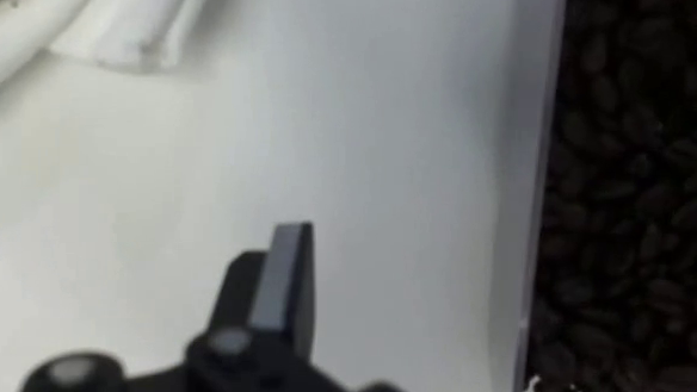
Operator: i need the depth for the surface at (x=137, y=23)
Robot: 20 centimeters
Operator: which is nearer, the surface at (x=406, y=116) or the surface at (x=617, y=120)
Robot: the surface at (x=617, y=120)
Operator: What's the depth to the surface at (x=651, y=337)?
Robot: 20 centimeters
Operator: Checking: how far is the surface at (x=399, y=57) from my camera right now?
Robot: 22 centimeters
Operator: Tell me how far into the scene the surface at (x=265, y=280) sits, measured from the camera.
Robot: 14 centimeters
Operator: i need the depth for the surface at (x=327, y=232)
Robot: 24 centimeters
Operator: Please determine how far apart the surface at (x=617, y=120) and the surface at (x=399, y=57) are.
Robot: 6 centimeters
